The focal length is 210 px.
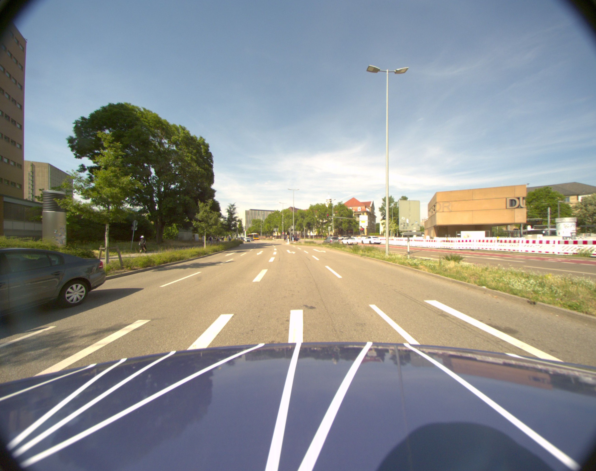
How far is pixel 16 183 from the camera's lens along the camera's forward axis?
121ft

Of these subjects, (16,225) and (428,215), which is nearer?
(16,225)

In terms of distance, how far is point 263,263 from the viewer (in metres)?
13.4

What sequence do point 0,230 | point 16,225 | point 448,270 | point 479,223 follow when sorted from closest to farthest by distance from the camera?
point 448,270 → point 0,230 → point 16,225 → point 479,223

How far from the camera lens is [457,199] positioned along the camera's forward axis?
2851 cm

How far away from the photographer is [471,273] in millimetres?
7702

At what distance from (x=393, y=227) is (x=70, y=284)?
1917 inches

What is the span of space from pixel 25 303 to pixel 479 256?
2212 cm

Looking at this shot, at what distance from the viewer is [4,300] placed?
3761 millimetres

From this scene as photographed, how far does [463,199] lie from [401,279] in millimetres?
28502

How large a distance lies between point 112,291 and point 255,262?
296 inches

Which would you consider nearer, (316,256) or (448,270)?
(448,270)

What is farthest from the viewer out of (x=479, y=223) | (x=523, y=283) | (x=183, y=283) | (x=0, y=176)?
(x=0, y=176)

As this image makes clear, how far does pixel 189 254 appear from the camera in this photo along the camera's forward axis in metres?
16.3

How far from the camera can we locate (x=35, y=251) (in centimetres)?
1136

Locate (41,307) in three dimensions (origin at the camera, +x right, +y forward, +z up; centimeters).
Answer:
(-529, 431, -142)

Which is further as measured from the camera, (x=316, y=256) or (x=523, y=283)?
(x=316, y=256)

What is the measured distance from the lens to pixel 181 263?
45.6ft

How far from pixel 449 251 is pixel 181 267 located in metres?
22.5

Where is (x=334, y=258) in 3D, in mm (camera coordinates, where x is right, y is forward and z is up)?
(2548, 14968, -1478)

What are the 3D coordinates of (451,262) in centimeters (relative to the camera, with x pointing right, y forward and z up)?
(720, 987, -114)

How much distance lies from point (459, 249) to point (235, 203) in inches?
1159

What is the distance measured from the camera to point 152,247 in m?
24.7
